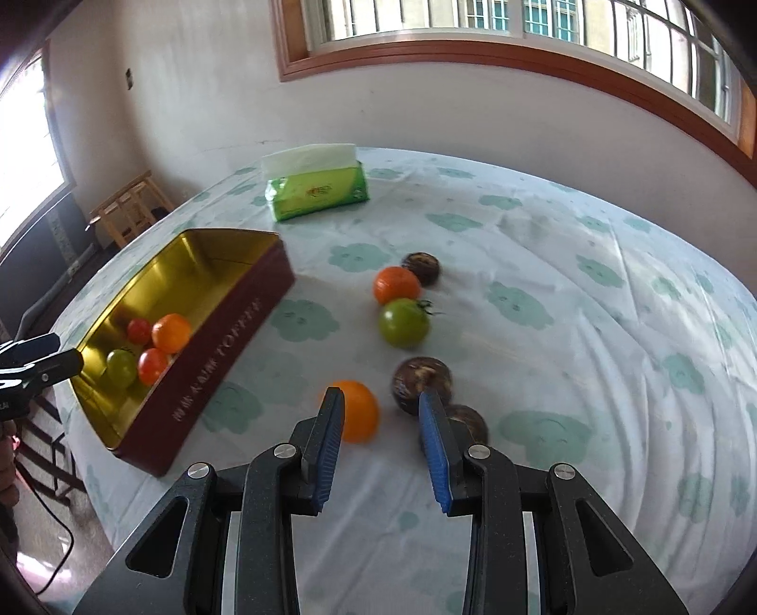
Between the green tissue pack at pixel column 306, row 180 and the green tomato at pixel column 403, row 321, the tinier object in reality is the green tomato.
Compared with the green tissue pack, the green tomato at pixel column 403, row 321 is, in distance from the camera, closer.
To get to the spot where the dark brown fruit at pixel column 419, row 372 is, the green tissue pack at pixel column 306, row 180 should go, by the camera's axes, 119 millimetres right, 214 millimetres down and 166 millimetres back.
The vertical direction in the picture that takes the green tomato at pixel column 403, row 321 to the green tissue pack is up.
